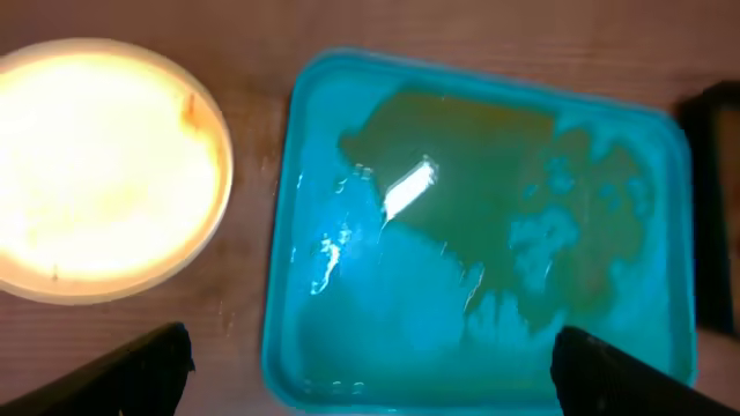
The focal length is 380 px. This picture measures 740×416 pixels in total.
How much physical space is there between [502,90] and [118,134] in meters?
0.339

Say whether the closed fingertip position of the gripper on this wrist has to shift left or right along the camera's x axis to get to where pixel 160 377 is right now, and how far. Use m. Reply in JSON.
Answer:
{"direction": "left", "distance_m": 0.046}

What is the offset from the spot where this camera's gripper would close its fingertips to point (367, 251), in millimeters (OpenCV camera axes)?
(-2, 3, 229)

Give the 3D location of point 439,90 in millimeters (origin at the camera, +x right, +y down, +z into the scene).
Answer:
(65, -113, 356)

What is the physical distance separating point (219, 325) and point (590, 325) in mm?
339

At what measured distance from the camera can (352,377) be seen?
311 millimetres

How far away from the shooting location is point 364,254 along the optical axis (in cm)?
32.4

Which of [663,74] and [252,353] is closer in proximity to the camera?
[252,353]

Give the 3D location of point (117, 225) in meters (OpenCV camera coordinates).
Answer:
(-0.190, 0.013, 0.279)

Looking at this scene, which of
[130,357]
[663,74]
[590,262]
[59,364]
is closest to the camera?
[130,357]

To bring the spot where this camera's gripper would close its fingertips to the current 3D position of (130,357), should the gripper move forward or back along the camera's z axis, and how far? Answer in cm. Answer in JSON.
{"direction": "back", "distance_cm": 2.3}

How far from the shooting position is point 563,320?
0.355 meters

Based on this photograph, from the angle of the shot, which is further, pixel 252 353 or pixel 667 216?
pixel 667 216

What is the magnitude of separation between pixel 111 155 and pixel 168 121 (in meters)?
0.049

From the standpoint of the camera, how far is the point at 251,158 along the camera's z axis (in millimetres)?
316

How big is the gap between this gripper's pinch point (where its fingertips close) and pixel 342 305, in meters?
0.226

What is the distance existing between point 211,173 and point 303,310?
13.3 cm

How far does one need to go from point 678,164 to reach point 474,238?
9.77 inches

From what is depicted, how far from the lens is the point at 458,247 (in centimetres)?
34.2

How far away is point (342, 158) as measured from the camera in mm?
329

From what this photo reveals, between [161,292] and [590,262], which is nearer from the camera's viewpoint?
[161,292]

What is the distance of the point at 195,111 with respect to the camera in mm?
296

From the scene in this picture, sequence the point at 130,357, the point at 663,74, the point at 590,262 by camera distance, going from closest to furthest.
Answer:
the point at 130,357 → the point at 590,262 → the point at 663,74

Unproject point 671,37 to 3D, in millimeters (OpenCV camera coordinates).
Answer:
(348, -199, 431)

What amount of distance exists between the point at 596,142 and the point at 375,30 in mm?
253

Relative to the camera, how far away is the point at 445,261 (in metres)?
0.338

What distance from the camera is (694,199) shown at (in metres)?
0.391
